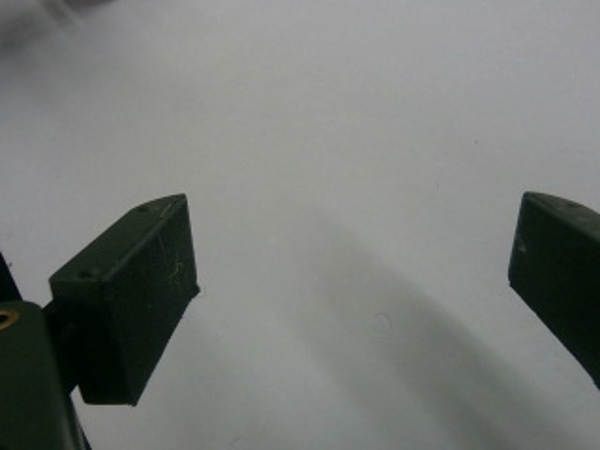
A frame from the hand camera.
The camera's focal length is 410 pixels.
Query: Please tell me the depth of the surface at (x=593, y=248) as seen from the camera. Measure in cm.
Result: roughly 6.4 cm
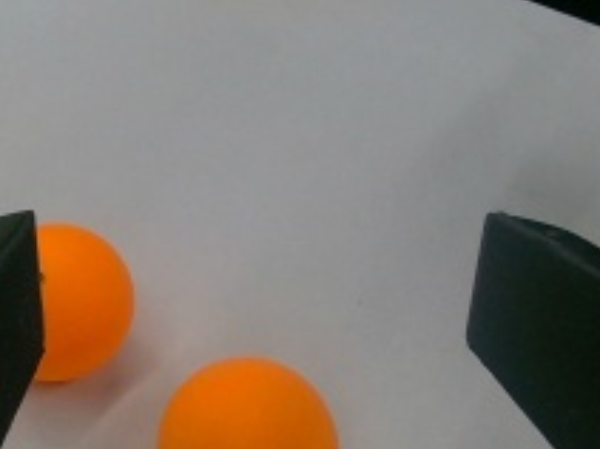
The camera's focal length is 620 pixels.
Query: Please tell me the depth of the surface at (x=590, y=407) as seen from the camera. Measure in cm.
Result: roughly 8.2 cm
